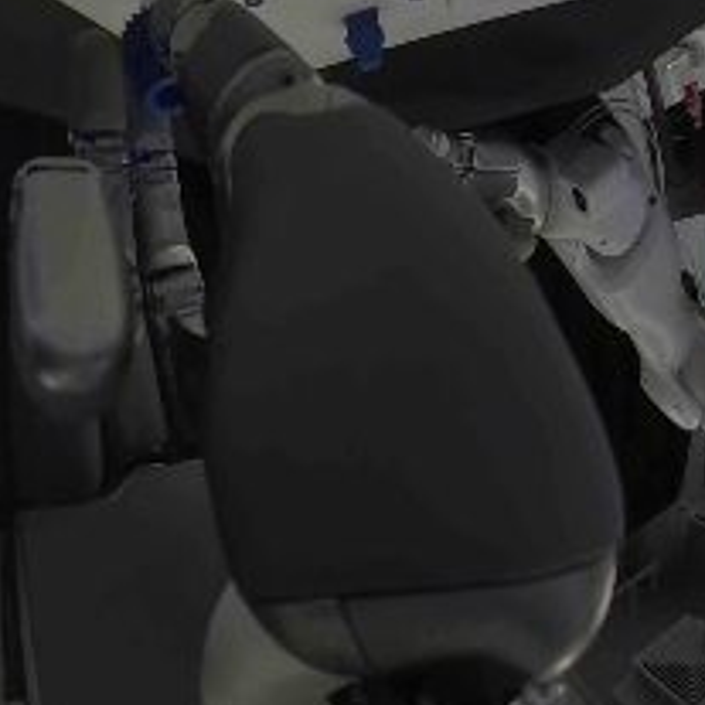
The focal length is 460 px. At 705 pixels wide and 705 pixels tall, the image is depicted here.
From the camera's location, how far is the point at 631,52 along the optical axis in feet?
1.394

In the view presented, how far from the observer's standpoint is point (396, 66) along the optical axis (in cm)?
32.6

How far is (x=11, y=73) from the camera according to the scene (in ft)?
0.570

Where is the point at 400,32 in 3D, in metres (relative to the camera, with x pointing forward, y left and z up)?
(0.261, -0.036, 0.159)

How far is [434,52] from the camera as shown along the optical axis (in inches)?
12.38

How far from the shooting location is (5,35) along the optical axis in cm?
14.2

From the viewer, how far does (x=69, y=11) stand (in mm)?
144

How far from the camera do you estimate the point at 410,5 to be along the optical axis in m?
0.227

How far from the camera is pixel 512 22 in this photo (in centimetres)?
28.5

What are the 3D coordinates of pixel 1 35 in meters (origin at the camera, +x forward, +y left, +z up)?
(0.141, 0.157, 0.107)

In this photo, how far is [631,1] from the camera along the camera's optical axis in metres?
0.286

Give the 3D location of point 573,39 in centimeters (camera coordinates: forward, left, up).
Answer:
(34.8, -20.9, 20.4)
